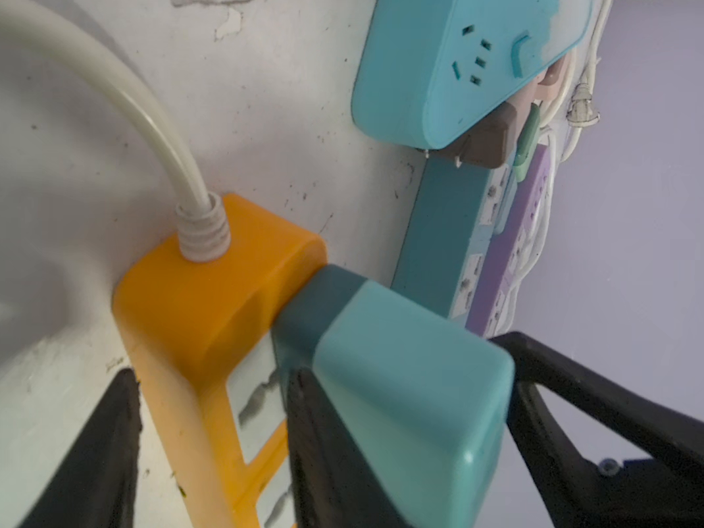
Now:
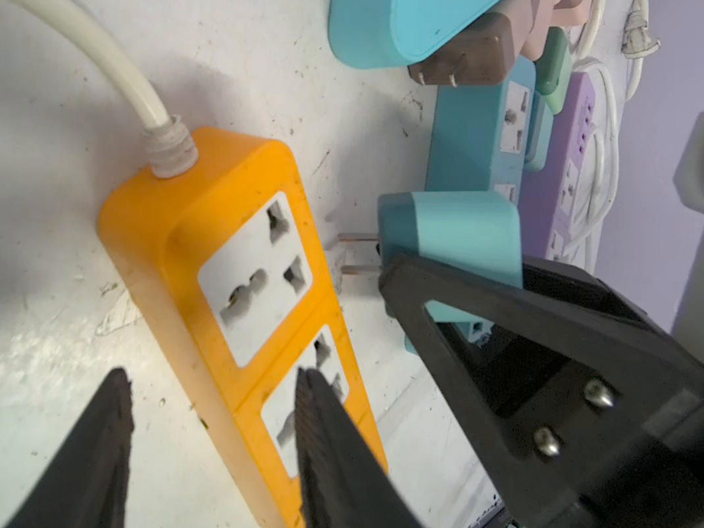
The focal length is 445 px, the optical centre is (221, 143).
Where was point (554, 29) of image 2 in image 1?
[533, 106]
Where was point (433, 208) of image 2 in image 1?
moved
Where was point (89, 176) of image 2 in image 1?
[114, 247]
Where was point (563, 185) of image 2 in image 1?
[514, 248]
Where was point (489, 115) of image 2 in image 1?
[477, 191]
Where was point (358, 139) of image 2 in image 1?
[358, 202]
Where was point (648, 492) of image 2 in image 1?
moved
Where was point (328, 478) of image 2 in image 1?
on the gripper
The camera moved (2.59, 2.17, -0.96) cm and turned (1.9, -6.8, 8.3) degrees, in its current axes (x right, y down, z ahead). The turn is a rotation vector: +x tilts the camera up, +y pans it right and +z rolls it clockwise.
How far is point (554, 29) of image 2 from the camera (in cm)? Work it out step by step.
Match in image 1: (533, 106)
Lens distortion: small, but non-square pixels can throw off triangulation
Depth by eye ≈ 28.9 cm
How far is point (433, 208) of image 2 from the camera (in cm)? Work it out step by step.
Match in image 1: it moved, so can't triangulate
Depth by eye ≈ 15.7 cm
